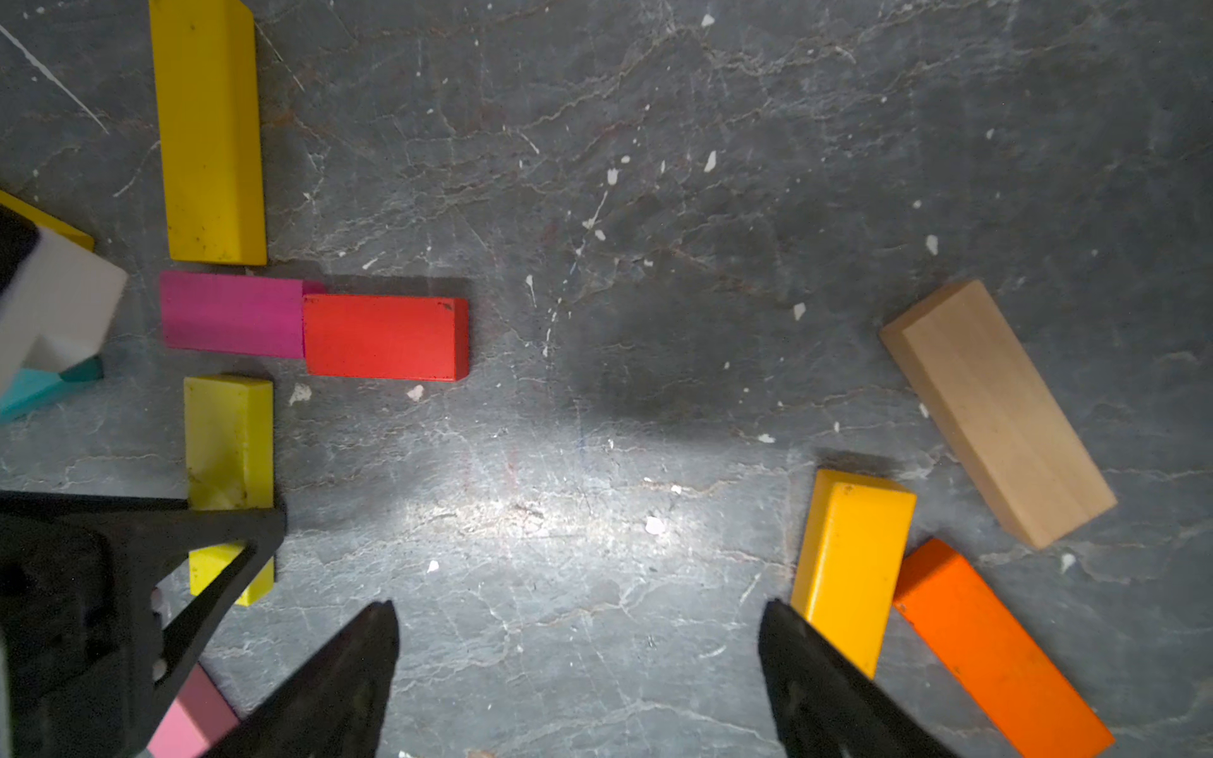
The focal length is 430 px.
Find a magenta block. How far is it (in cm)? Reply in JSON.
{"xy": [221, 311], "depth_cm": 16.4}
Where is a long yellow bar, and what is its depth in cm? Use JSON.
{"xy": [861, 511], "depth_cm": 15.5}
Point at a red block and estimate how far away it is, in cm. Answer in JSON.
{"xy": [368, 335], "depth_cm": 16.1}
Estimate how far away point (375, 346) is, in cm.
16.1
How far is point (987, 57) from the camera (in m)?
0.147
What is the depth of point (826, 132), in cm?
15.4
